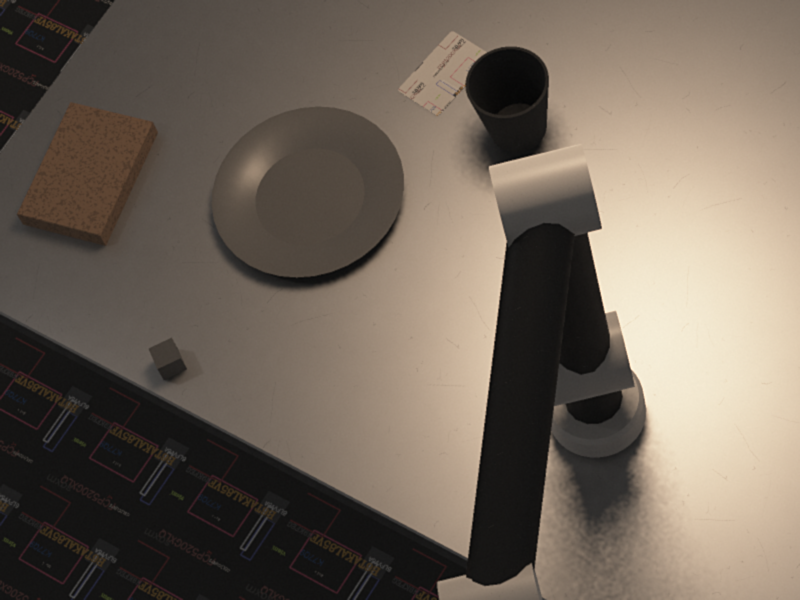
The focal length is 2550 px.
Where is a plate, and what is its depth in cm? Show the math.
Location: (307, 191)
Edge pixels: (212, 192), (402, 192)
Apparent size = 402 - 212 = 190 px
True size: about 19.0 cm
Distance = focal length * true size / apparent size = 2550 * 19.0 / 190 = 255.0 cm
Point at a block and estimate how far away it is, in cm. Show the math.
Location: (167, 358)
Edge pixels: (160, 343), (174, 374)
Apparent size = sqrt((174 - 160)^2 + (374 - 343)^2) = 34 px
True size: about 3.3 cm
Distance = focal length * true size / apparent size = 2550 * 3.3 / 34 = 247.5 cm
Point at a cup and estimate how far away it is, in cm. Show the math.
Location: (510, 96)
Edge pixels: (507, 47), (507, 150)
Apparent size = 150 - 47 = 103 px
True size: about 10.1 cm
Distance = focal length * true size / apparent size = 2550 * 10.1 / 103 = 250.0 cm
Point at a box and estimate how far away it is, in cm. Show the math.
Location: (87, 173)
Edge pixels: (59, 233), (115, 113)
Apparent size = sqrt((115 - 59)^2 + (233 - 113)^2) = 132 px
True size: about 13.8 cm
Distance = focal length * true size / apparent size = 2550 * 13.8 / 132 = 266.6 cm
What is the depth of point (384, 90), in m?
2.56
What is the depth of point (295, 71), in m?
2.58
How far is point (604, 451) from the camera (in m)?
2.31
